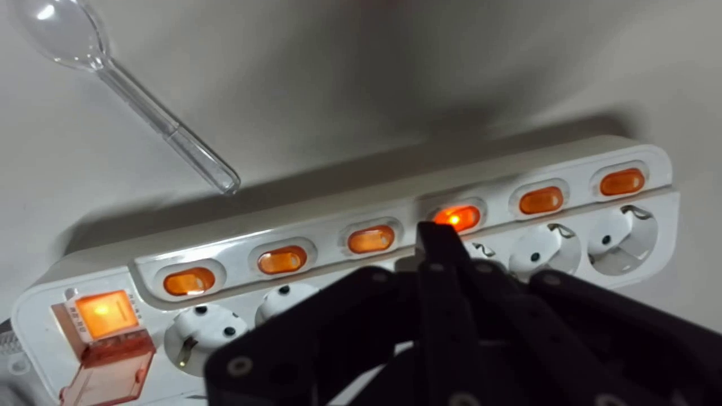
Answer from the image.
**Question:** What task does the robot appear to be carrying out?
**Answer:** Operating a switch on the power strip

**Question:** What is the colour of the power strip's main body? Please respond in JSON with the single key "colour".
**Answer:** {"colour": "white"}

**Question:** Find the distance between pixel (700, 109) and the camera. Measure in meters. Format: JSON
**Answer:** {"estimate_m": 0.239}

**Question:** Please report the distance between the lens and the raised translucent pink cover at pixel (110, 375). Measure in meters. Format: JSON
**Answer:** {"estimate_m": 0.182}

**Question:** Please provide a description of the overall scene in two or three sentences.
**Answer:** A power strip with a row of six individual switches and round sockets lies diagonally across a plain, light surface. A larger square switch with a hinged translucent cover is lit at its lower left end, and a clear plastic spoon rests nearby. The robot's gripper extends from the bottom of the view and covers part of the strip.

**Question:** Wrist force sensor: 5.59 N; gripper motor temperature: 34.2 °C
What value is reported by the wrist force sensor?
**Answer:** 5.59 N

